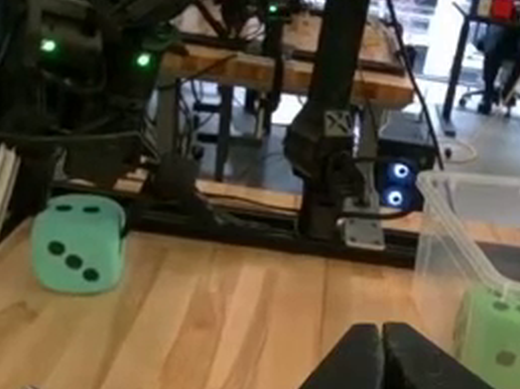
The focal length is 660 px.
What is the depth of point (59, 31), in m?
0.568
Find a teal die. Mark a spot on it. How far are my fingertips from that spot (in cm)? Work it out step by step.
Where the fingertips would meet: pixel (395, 355), depth ≈ 10.9 cm
Teal die: pixel (77, 261), depth ≈ 66.9 cm
Forward = object depth − fingertip depth = 66.9 − 10.9 = 56.0 cm
Right of the fingertips ≈ -27.1 cm
Down from the fingertips ≈ -0.1 cm
Distance = √(forward² + right² + down²) = √(56.0² + (-27.1)² + (-0.1)²) = 62.2 cm
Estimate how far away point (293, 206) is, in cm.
91.4
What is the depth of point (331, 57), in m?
0.728
